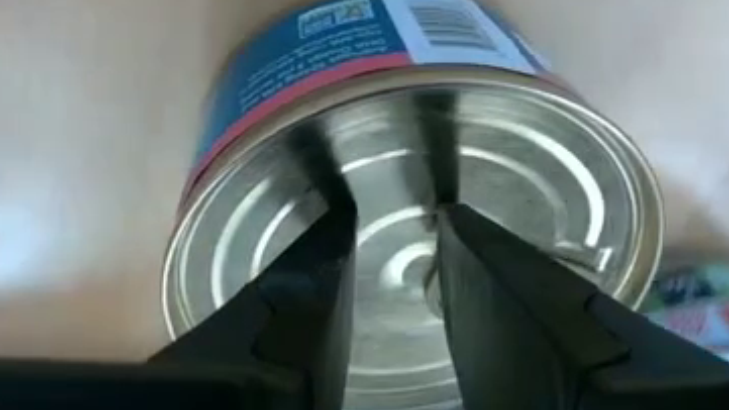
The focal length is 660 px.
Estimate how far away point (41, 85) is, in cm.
12.7
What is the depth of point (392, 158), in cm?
10.0
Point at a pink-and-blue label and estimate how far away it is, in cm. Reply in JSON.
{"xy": [378, 29], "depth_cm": 10.5}
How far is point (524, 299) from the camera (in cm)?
6.9
